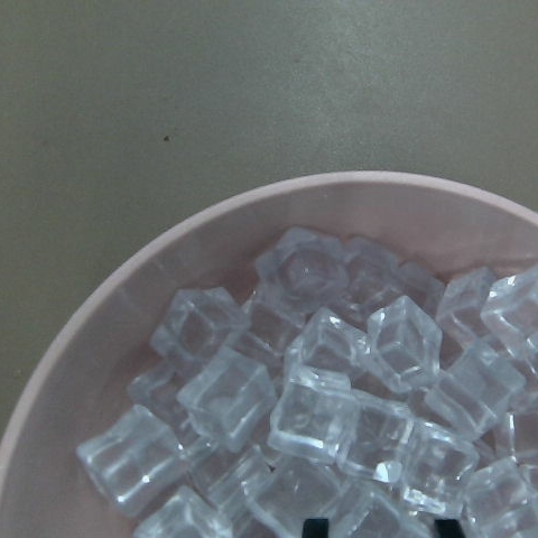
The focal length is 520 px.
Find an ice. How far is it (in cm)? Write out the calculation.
Position in the image: (132, 462)
Opposite edges: (111, 427), (159, 494)
Size in pixels = √((159 - 111)² + (494 - 427)²) = 82 px
Real size ≈ 2.6 cm
Depth = focal length × real size / size in pixels = 520 × 2.6 / 82 = 16.5 cm
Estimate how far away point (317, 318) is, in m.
0.18
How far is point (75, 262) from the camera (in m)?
0.23
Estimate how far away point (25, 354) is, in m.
0.23
